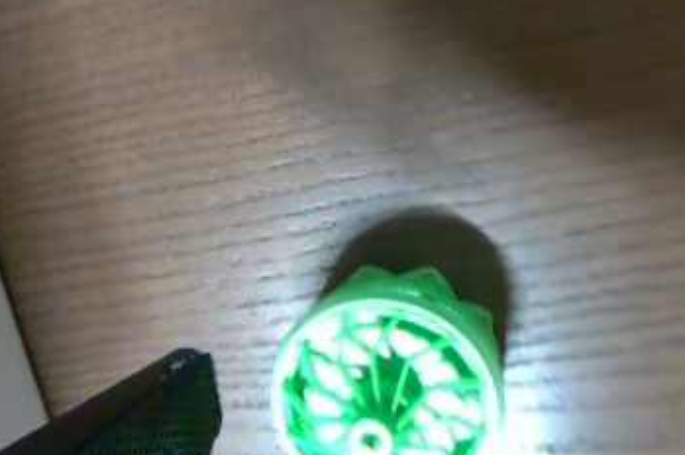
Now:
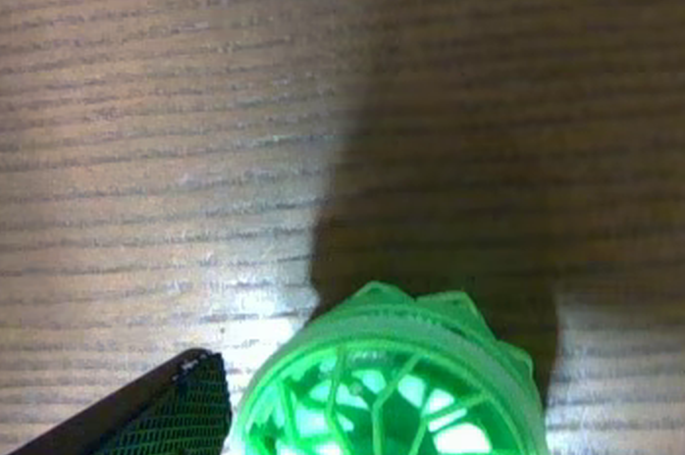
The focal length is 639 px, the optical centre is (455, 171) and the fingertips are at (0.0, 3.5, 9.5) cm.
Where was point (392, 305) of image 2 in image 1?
[379, 282]
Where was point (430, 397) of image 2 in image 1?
[410, 345]
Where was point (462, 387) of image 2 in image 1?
[432, 336]
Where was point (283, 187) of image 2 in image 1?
[289, 200]
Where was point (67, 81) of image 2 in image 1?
[112, 133]
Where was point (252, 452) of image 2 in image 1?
[287, 397]
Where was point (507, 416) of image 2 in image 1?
[467, 354]
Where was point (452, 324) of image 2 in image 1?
[424, 292]
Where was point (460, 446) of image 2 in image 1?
[435, 377]
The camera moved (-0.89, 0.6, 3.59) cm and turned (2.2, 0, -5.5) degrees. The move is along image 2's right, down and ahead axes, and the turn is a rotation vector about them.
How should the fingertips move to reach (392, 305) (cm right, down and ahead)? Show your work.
Match in image 1: (379, 282)
Lens distortion: small
With the camera's turn undone = (379, 282) rotated by (-2.2, 0, 5.5) degrees = (367, 300)
Parallax in x = 367 - 392 = -25 px
Pixels from centre = 367 - 455 = -88 px
Depth = (focal length · move right - pixels from centre · move ahead) / parallax = (639 · (-0.89) - (-88) · 3.59) / (-25) = (-568.71 - (-315.92)) / (-25) = -252.79 / (-25) = 10.1 cm
Right of the camera = (x - centre x) · depth / focal length = (392 - 455) · 10.1 / 639 = -1.0 cm
Down from the camera = (y - centre y) · depth / focal length = (305 - 171) · 10.1 / 639 = 2.1 cm
Offset = (right, down, depth) - fingertips = (-1.0, 2.1, 10.1) - (0.0, 3.5, 9.5) = (-1.0, -1.4, 0.6) cm
Would the fingertips close on that exact spot? maybe
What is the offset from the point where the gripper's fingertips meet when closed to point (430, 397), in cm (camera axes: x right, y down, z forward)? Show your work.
Match in image 1: (410, 345)
Lens distortion: small
With the camera's turn undone = (410, 345) rotated by (-2.2, 0, 5.5) degrees = (392, 366)
Parallax in x = 392 - 430 = -38 px
Pixels from centre = 392 - 455 = -63 px
Depth = (focal length · move right - pixels from centre · move ahead) / parallax = (639 · (-0.89) - (-63) · 3.59) / (-38) = (-568.71 - (-226.17)) / (-38) = -342.54 / (-38) = 9.0 cm
Right of the camera = (x - centre x) · depth / focal length = (430 - 455) · 9.0 / 639 = -0.4 cm
Down from the camera = (y - centre y) · depth / focal length = (397 - 171) · 9.0 / 639 = 3.2 cm
Offset = (right, down, depth) - fingertips = (-0.4, 3.2, 9.0) - (0.0, 3.5, 9.5) = (-0.4, -0.3, -0.5) cm
Would the fingertips close on that exact spot? yes
